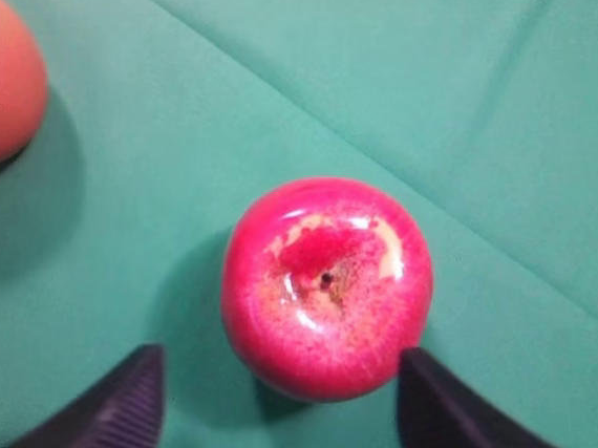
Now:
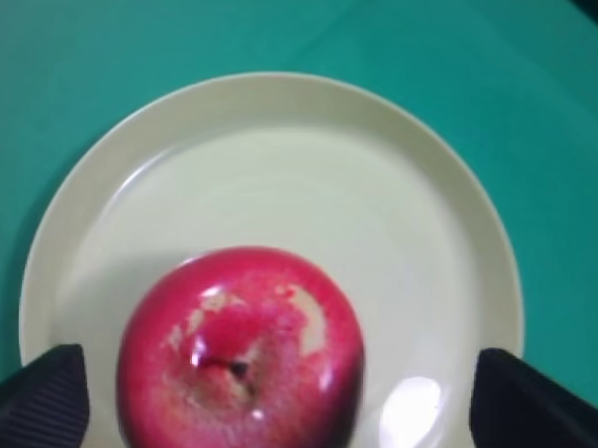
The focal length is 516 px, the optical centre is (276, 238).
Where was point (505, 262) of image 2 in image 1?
out of view
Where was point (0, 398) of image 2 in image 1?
on the gripper
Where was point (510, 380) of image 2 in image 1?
on the gripper
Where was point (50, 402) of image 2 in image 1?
on the gripper
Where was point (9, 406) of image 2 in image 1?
on the gripper
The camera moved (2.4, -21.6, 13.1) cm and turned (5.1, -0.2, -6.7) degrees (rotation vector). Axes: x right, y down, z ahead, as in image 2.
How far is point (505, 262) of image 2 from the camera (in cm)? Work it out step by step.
Match in image 1: out of view, so can't triangulate
Depth: about 18.0 cm
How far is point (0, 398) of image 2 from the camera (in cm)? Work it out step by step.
Match in image 1: it moves with the camera, so can't triangulate
Depth: about 9.1 cm
